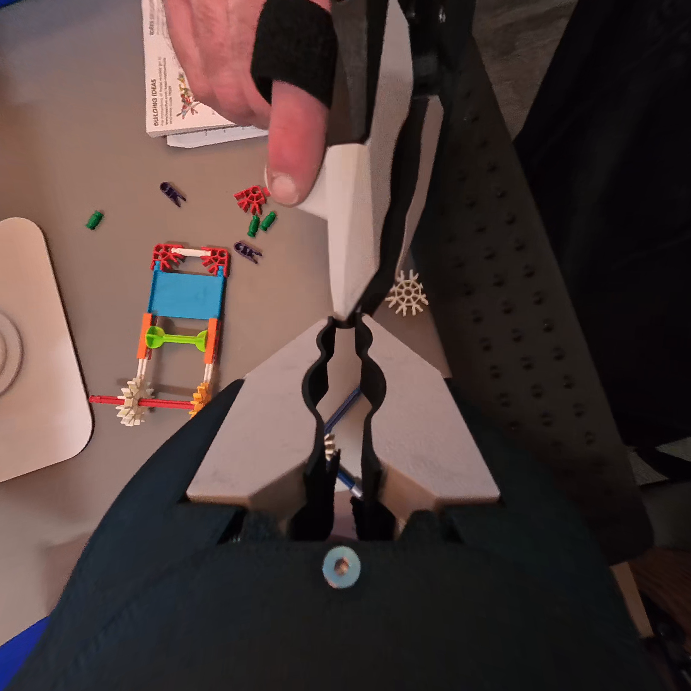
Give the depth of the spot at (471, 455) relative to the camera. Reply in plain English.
The spot at (471, 455) is at a depth of 7.1 cm.
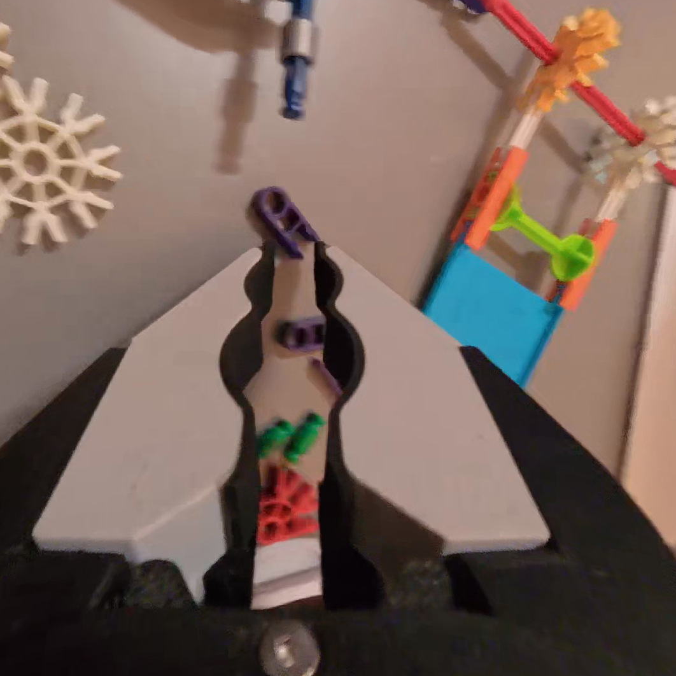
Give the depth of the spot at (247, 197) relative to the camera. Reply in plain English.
The spot at (247, 197) is at a depth of 14.6 cm.
